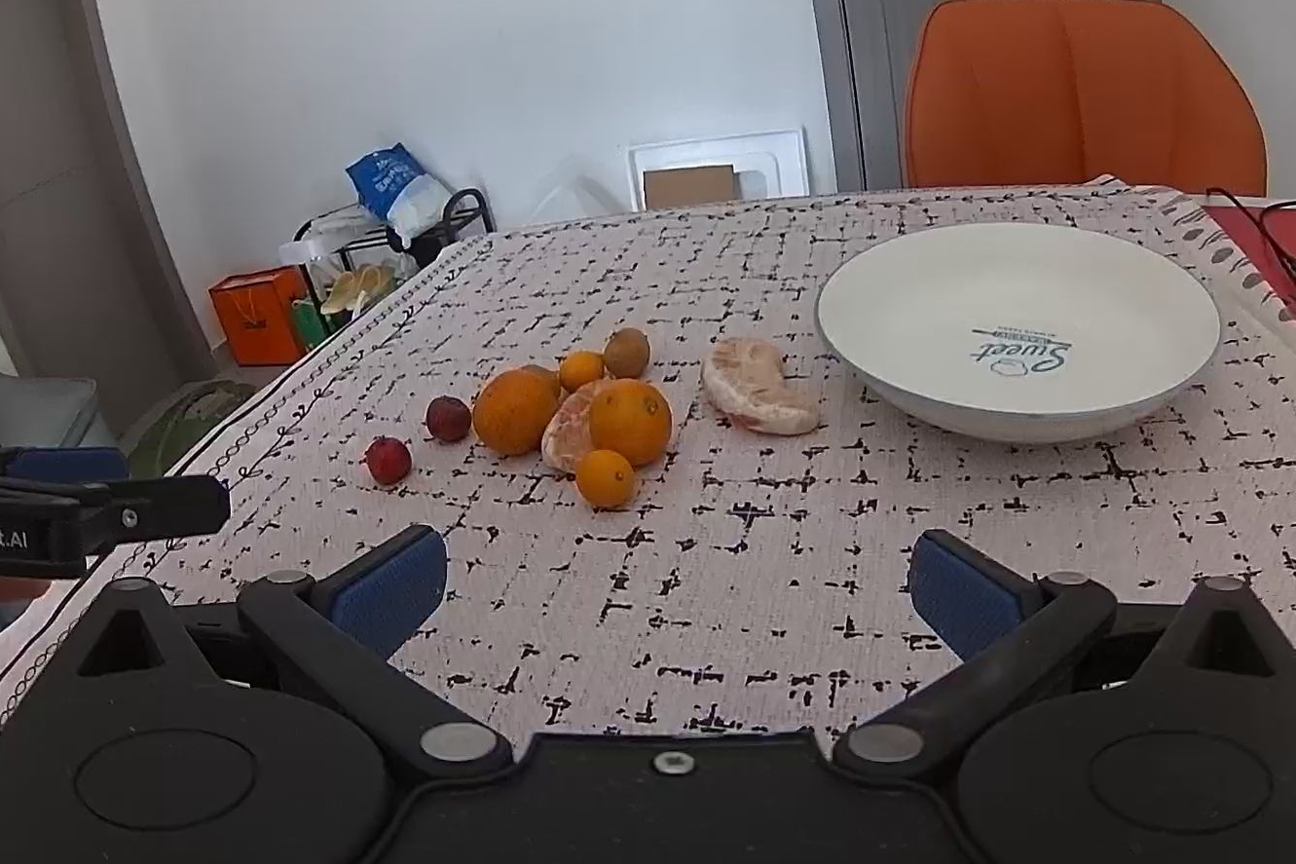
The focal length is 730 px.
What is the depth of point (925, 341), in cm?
36.8
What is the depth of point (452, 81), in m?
1.92
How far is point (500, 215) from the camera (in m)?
2.09
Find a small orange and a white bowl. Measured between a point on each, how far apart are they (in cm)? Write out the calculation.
Small orange: pixel (629, 416), depth: about 31.7 cm
White bowl: pixel (1018, 333), depth: about 35.6 cm
Offset in the image plane: about 20.6 cm
Depth offset = 35.6 - 31.7 = 3.9 cm
Total distance = sqrt(offset in the image plane^2 + depth offset^2) = sqrt(20.6^2 + 3.9^2) = 21.0 cm
